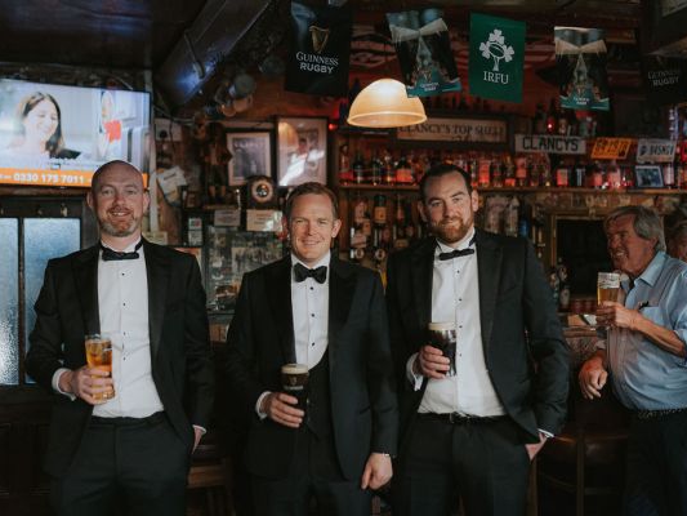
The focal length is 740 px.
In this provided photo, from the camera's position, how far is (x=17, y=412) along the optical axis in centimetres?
508

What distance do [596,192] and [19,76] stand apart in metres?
5.62

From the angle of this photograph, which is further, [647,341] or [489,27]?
[489,27]

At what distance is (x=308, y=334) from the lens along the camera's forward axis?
2.71 metres

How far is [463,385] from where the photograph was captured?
2.77 m

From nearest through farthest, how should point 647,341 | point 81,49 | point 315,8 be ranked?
point 647,341, point 315,8, point 81,49

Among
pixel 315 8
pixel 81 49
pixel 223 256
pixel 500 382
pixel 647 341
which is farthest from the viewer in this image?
pixel 223 256

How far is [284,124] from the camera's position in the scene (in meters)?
6.77

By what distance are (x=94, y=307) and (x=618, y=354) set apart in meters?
2.33

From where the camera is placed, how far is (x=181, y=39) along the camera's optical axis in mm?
4509

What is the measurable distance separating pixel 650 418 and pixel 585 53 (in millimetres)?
2349

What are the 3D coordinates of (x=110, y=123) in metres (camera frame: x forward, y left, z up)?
(5.27, 1.66, 0.96)

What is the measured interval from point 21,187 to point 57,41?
3.52 feet

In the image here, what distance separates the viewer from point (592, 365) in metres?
3.39

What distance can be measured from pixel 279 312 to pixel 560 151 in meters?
5.59

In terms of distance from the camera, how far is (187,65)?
4587 millimetres

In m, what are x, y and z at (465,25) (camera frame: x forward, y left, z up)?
(4.54, -0.75, 1.43)

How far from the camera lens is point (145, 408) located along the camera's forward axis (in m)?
2.74

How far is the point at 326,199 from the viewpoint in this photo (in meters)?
2.71

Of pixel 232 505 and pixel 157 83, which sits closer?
pixel 232 505

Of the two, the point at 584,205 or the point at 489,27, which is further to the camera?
the point at 584,205

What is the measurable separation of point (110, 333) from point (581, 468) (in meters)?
2.39

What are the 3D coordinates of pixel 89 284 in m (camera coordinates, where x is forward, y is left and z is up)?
(2.78, 0.96, -0.10)
